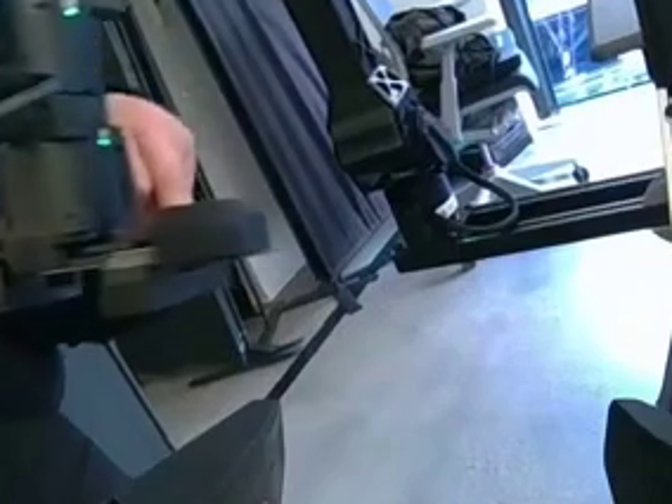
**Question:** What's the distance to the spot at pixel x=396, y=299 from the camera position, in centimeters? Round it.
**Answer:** 279

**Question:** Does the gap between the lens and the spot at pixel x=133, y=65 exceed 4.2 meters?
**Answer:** No.

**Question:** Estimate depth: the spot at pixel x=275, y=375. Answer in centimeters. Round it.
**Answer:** 265

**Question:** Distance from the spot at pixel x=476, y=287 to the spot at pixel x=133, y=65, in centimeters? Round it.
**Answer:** 138

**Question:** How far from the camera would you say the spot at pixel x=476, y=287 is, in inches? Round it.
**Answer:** 102

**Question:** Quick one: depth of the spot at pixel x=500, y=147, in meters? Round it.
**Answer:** 2.99

